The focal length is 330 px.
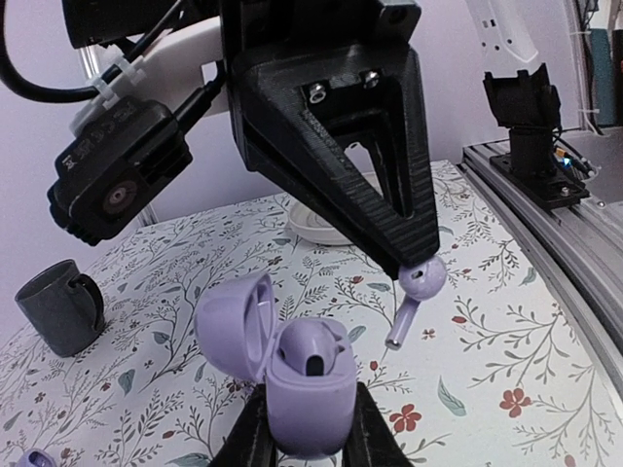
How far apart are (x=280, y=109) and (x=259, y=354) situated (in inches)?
2.71

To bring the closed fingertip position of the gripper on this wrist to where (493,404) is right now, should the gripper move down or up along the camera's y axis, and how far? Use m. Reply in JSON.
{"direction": "down", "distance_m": 0.045}

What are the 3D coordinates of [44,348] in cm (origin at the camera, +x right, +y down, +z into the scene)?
(-35.1, 15.9, 32.3)

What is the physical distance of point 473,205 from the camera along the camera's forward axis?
0.362 meters

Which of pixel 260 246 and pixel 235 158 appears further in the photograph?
pixel 235 158

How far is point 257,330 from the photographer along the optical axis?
2.69 inches

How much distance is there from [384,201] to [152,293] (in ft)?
1.250

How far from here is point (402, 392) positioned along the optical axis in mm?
177

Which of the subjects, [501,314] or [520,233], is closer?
[501,314]

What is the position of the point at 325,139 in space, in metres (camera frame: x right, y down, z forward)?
(0.005, -0.027, 0.098)

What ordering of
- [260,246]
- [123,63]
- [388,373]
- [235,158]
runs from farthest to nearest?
1. [235,158]
2. [260,246]
3. [388,373]
4. [123,63]

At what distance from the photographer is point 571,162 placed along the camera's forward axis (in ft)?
1.202

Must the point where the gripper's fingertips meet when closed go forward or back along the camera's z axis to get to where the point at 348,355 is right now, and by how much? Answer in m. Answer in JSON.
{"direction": "back", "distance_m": 0.023}

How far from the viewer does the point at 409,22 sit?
10.2cm

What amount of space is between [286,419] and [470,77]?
648 mm

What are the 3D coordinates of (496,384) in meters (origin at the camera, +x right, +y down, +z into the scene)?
(0.109, 0.090, 0.157)

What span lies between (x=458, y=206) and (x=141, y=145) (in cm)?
36.2

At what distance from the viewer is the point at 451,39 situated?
1.651ft

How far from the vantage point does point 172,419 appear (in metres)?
0.197

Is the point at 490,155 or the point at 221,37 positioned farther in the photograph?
the point at 490,155

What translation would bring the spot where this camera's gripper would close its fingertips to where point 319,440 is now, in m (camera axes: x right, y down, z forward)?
(0.002, -0.007, -0.033)

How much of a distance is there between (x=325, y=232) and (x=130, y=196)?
26.7 centimetres

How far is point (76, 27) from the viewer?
0.105m

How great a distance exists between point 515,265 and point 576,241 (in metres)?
0.074

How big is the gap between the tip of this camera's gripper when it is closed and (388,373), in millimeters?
119

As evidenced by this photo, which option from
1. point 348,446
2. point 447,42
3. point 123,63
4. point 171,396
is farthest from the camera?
point 447,42

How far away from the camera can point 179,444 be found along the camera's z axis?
176 mm
